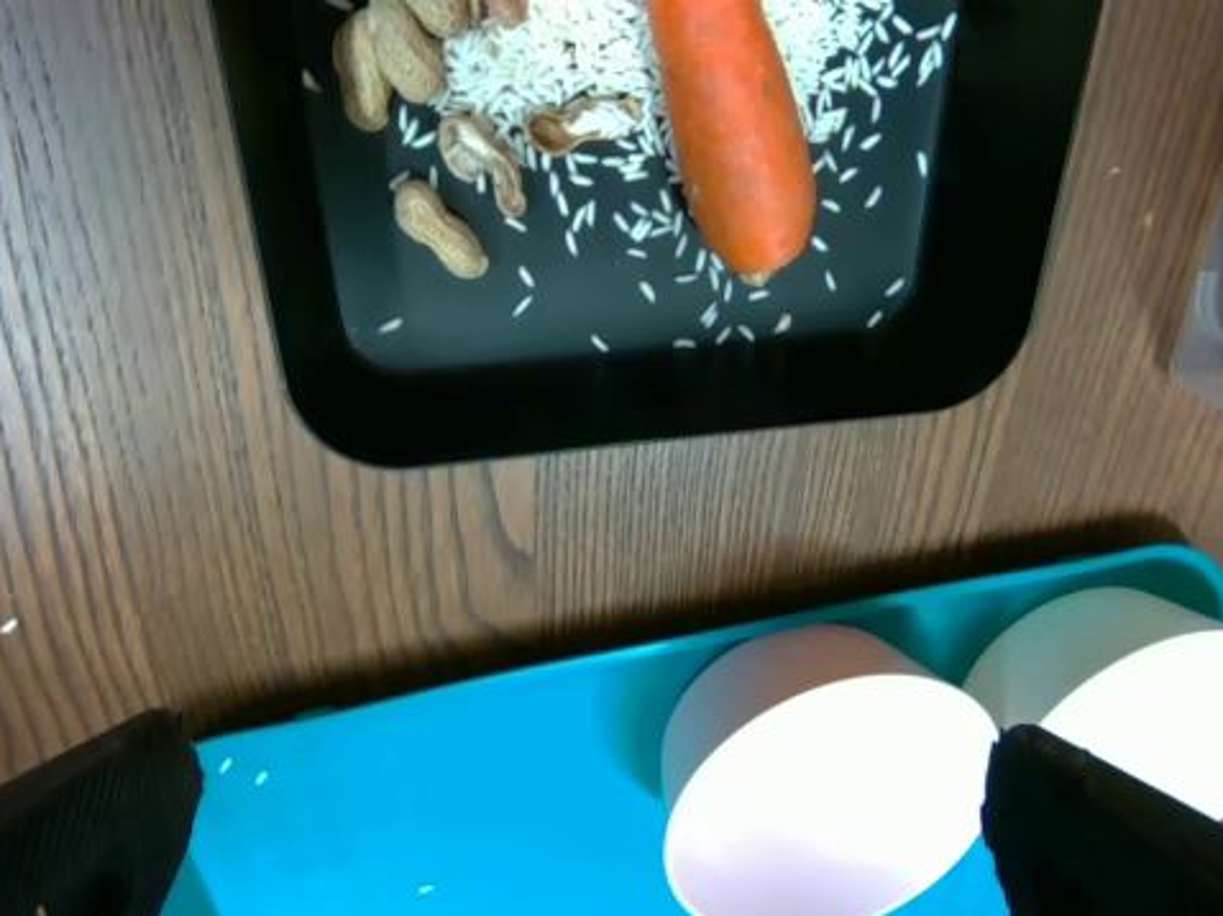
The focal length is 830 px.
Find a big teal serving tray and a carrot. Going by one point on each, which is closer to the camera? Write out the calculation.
Big teal serving tray: pixel (451, 802), depth ≈ 30.1 cm
Carrot: pixel (735, 118), depth ≈ 18.6 cm
Depths: 18.6 < 30.1
Answer: carrot
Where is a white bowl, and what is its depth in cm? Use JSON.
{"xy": [1157, 687], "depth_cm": 28.1}
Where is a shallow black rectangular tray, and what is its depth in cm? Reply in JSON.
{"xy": [497, 385], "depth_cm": 22.9}
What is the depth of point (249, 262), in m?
0.21
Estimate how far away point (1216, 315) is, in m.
0.26
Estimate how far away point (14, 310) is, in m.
0.20
